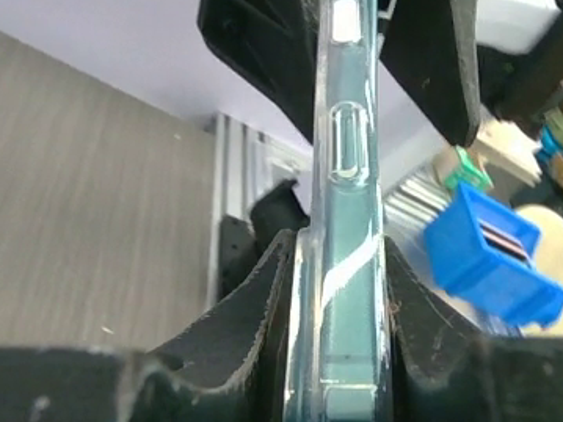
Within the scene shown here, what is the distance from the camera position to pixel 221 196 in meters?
0.781

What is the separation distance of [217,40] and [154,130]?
574 mm

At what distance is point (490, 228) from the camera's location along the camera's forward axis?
3.197 feet

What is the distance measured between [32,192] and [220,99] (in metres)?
0.333

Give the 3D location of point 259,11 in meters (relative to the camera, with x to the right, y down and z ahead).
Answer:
(-0.008, -0.070, 0.215)

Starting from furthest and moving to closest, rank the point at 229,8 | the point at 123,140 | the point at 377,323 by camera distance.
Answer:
the point at 123,140 > the point at 229,8 > the point at 377,323

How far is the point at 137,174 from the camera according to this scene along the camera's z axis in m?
0.718

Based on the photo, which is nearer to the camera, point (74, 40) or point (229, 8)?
point (229, 8)

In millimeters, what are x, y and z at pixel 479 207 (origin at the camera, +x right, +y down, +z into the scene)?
(319, -5, 970)

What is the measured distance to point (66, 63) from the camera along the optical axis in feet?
2.519

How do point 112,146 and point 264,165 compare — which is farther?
point 264,165

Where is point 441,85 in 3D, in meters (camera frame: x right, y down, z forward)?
(0.059, -0.046, 0.220)

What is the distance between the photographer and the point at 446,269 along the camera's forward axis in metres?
0.929

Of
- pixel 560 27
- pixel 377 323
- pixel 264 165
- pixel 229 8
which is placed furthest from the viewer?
pixel 264 165

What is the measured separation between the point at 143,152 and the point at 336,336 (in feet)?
2.269

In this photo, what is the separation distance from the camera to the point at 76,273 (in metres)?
0.587

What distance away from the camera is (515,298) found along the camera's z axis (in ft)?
3.101

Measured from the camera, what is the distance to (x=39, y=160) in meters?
0.648

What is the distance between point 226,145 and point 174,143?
0.279 ft

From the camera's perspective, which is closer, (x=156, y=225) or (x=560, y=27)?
(x=560, y=27)

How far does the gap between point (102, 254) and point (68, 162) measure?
11.7 centimetres

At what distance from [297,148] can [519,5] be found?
550 millimetres

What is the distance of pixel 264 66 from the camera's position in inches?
8.67
